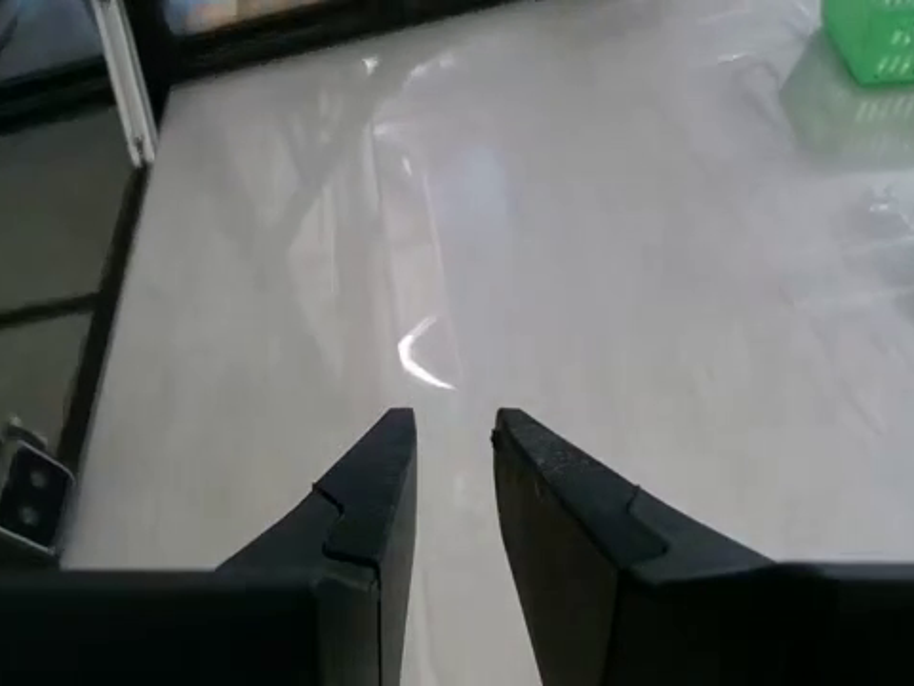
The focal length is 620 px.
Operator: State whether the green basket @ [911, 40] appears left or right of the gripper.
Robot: Right for the green basket @ [911, 40].
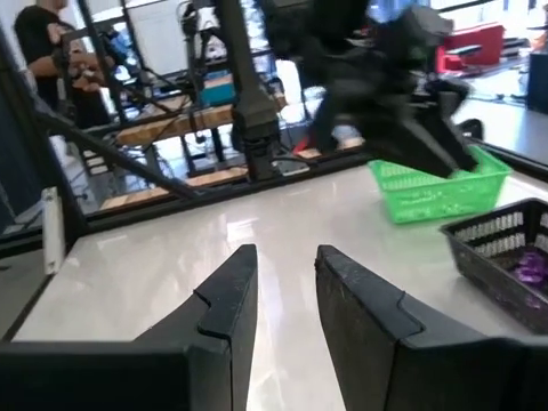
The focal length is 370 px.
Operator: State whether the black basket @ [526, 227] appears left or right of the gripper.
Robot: Right for the black basket @ [526, 227].
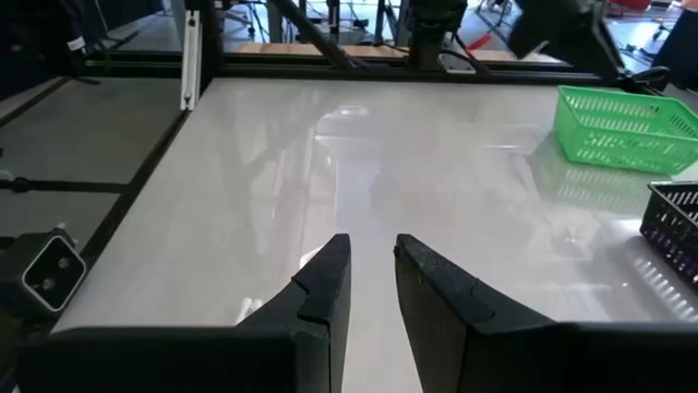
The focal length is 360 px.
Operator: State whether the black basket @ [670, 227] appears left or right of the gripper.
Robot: Right for the black basket @ [670, 227].
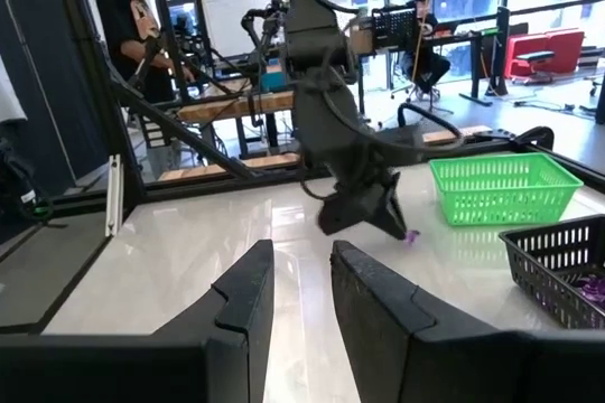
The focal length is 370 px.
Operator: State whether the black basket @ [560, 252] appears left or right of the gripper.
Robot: Right for the black basket @ [560, 252].
